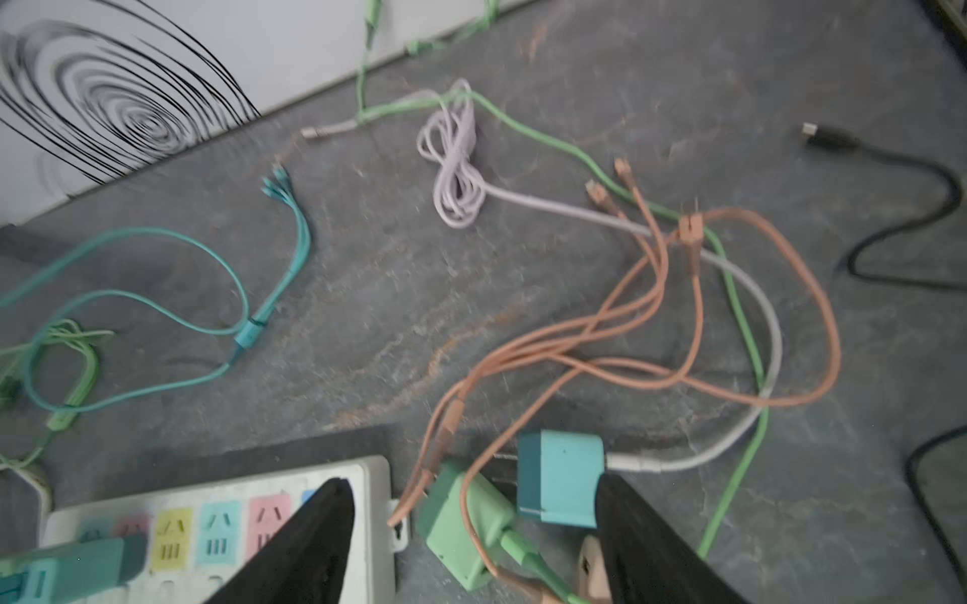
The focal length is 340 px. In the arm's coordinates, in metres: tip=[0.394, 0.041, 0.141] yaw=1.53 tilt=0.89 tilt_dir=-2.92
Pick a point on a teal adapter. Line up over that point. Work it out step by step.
Teal adapter: pixel (559, 458)
Where the gripper would land: (525, 468)
Gap right in the picture ≈ 0.018 m
Gap up in the picture ≈ 0.005 m
Picture right, in the arm's axes = (cos(yaw), sin(yaw)) = (cos(1.53), sin(1.53)) = (0.041, 0.999)
Picture up, in the arm's axes = (-sin(yaw), cos(yaw)) = (-0.999, 0.041)
Move = gap right · picture right + gap up · picture up = 0.018 · (0.041, 0.999) + 0.005 · (-0.999, 0.041) = (-0.004, 0.018) m
New position = tip + move = (0.394, 0.041) + (-0.004, 0.018) = (0.390, 0.059) m
Distance to move = √((-0.004)² + 0.018²) = 0.018 m
Lined up before moving (within 0.02 m)? 0.018 < 0.02, so yes
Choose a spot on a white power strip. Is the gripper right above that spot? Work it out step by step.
White power strip: pixel (206, 525)
Where the gripper would land: (525, 468)
Gap right in the picture ≈ -0.219 m
Gap up in the picture ≈ -0.035 m
Picture right, in the arm's axes = (cos(yaw), sin(yaw)) = (cos(1.53), sin(1.53)) = (0.041, 0.999)
Picture up, in the arm's axes = (-sin(yaw), cos(yaw)) = (-0.999, 0.041)
Move = gap right · picture right + gap up · picture up = -0.219 · (0.041, 0.999) + (-0.035) · (-0.999, 0.041) = (0.026, -0.220) m
New position = tip + move = (0.394, 0.041) + (0.026, -0.220) = (0.420, -0.179) m
Distance to move = √(0.026² + (-0.220)²) = 0.222 m
Lined up (within 0.02 m)? 0.222 ≥ 0.02, so no
